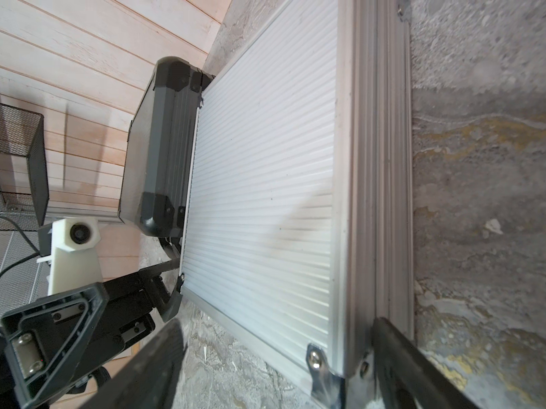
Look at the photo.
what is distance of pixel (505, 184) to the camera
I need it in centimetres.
That's 10.1 centimetres.
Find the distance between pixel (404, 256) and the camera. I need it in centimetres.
Close to 11.9 centimetres.
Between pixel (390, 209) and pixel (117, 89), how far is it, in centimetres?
The distance is about 63.0 centimetres.
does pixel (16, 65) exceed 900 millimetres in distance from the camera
no
